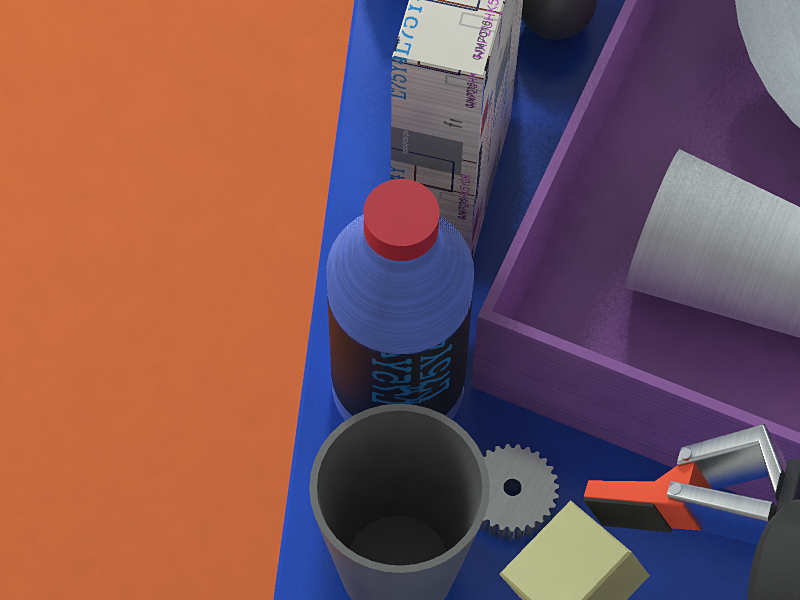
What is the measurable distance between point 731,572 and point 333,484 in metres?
0.189

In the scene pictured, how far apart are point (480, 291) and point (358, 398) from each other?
101 mm

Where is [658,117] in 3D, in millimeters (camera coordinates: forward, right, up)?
(1059, 127, 89)

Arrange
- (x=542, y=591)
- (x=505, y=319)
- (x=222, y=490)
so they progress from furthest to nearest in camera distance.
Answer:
(x=222, y=490), (x=505, y=319), (x=542, y=591)

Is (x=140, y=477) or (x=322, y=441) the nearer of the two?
(x=322, y=441)

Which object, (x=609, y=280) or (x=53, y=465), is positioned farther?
(x=53, y=465)

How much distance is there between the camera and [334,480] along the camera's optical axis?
2.958 feet

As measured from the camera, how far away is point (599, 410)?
3.154ft

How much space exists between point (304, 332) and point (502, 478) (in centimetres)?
100.4

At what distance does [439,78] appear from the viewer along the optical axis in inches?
34.25

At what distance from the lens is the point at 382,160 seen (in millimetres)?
1050

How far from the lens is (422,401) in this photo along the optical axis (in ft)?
3.098

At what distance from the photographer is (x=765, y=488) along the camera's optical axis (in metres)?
0.959

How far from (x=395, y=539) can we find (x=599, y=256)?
17.2 cm

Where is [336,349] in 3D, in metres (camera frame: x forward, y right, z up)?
(0.930, -0.027, -0.021)

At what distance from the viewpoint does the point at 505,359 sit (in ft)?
3.138

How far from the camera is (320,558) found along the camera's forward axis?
961 mm
